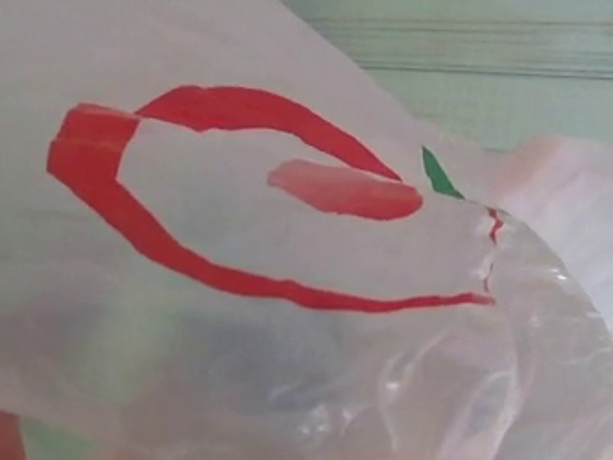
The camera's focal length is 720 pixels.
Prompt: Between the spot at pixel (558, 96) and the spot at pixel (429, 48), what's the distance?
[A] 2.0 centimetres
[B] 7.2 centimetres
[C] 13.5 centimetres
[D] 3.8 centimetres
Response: C

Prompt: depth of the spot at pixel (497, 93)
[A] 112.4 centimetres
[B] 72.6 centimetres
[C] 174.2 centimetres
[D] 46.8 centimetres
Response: B

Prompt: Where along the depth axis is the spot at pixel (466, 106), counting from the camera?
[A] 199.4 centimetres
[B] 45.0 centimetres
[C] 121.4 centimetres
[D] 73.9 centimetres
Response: D

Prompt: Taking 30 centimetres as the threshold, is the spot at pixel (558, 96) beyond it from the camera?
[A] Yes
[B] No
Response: A

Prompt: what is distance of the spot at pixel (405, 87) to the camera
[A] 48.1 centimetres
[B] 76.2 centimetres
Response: B

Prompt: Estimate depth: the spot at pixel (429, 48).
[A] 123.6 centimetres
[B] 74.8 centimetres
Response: B

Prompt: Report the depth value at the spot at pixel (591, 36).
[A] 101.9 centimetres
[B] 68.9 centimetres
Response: B

